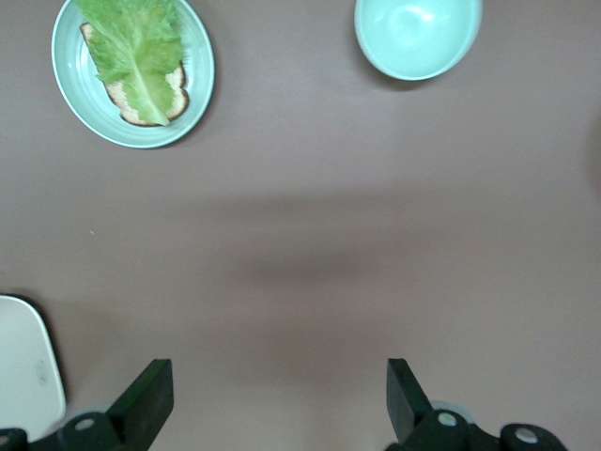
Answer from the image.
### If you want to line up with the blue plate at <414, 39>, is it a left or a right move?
The blue plate at <414, 39>? right.

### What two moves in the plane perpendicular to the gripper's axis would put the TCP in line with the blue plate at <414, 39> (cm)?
Go 14.8 cm right and 27.2 cm up.

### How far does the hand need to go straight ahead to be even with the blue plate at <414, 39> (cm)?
Approx. 31.0 cm.

